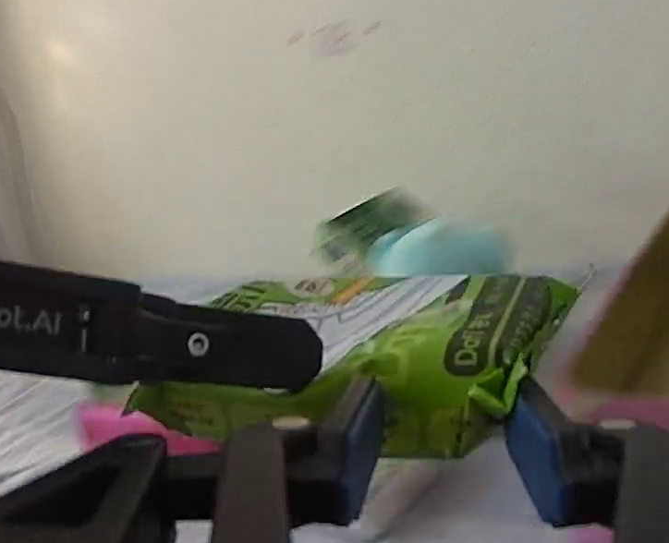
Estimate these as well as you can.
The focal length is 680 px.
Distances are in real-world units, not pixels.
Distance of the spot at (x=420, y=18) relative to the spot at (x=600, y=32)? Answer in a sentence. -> The spot at (x=600, y=32) and the spot at (x=420, y=18) are 14.4 cm apart.
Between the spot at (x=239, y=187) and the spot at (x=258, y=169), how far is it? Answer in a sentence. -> The spot at (x=258, y=169) and the spot at (x=239, y=187) sit about 3.2 cm from each other.
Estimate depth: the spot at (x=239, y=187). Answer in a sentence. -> The camera depth at the spot at (x=239, y=187) is 68.9 cm.
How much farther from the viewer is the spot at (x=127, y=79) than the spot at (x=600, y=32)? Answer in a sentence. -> The difference in camera distance, the spot at (x=127, y=79) minus the spot at (x=600, y=32), is 25.3 cm.
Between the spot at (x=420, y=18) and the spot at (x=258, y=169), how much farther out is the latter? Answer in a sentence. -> Compared with the spot at (x=420, y=18), the spot at (x=258, y=169) is farther from the lens by 14.3 cm.
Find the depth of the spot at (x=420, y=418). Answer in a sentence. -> From the viewpoint of this photo, the spot at (x=420, y=418) is 13.6 cm away.
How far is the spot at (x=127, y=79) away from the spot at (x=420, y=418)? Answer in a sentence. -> The spot at (x=127, y=79) and the spot at (x=420, y=418) sit about 66.9 cm from each other.
